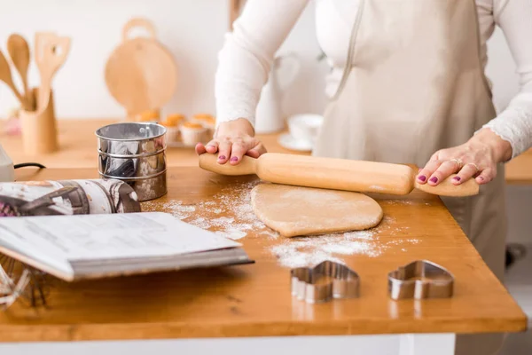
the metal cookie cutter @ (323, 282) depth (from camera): 1.32 m
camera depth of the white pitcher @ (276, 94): 2.51 m
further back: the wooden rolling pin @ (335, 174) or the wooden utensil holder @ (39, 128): the wooden utensil holder
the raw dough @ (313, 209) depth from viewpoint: 1.49 m
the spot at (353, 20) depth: 1.80 m
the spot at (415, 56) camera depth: 1.78 m
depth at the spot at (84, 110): 2.66 m
